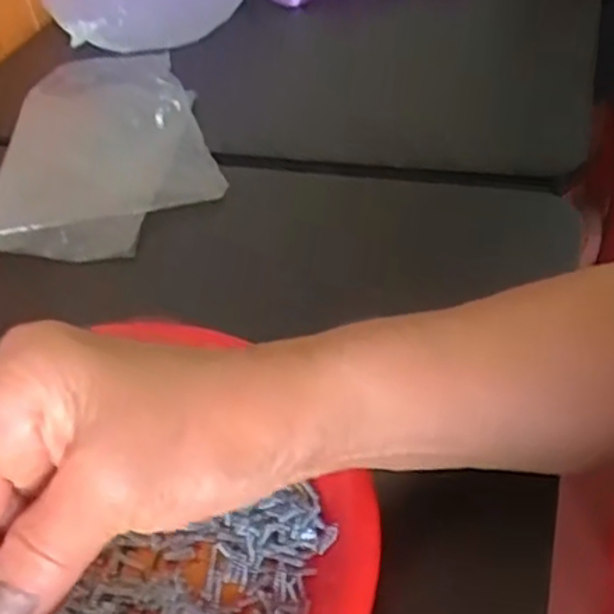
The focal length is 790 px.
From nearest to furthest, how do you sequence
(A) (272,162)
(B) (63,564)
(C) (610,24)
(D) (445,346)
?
(B) (63,564) < (D) (445,346) < (A) (272,162) < (C) (610,24)

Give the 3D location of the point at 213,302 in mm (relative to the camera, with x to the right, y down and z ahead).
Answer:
(-59, -2, 514)

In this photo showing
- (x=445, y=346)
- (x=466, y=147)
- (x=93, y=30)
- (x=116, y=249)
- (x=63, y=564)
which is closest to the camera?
(x=63, y=564)

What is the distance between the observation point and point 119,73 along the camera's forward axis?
0.617m

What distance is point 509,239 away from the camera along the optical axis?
52.8cm

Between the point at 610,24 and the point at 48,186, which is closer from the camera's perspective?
the point at 48,186

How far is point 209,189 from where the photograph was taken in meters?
0.527

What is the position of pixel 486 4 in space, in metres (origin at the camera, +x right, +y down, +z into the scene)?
(0.193, -0.325, 0.844)

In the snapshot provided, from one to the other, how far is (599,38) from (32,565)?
3.113ft

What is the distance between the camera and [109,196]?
1.764 feet

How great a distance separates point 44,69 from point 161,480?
49.8 cm

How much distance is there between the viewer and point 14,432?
221 millimetres

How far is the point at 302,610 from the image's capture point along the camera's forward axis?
0.296 metres

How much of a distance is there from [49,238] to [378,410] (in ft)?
0.989

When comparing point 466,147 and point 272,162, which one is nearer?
point 272,162

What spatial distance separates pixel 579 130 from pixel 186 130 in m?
0.750

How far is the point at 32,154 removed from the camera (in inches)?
21.72

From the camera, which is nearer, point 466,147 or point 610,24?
point 610,24

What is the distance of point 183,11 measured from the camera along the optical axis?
28.45 inches

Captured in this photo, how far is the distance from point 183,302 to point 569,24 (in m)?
0.658

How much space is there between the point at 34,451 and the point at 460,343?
147 mm

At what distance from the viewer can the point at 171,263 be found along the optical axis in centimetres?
50.2

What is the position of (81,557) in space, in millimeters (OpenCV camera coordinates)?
(-63, 71, 227)
